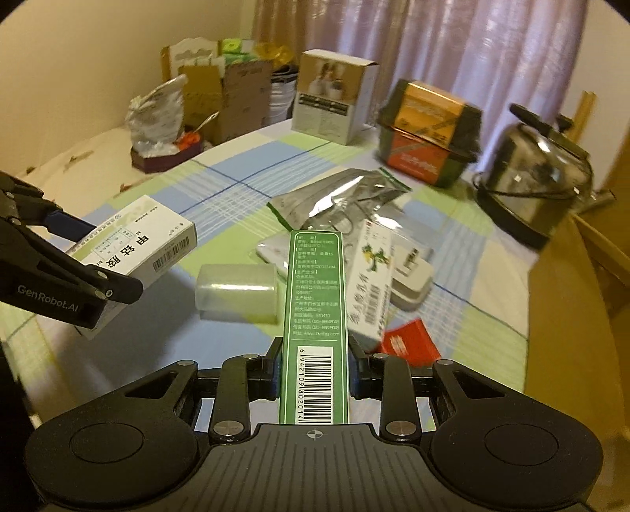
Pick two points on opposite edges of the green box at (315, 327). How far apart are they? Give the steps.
True size ≈ 2.5 cm
Opposite edges: (284, 326), (346, 328)
Size in the image = √((346 − 284)² + (328 − 326)²) = 62 px
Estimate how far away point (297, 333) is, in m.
0.12
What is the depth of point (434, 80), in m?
1.16
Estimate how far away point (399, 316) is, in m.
0.29
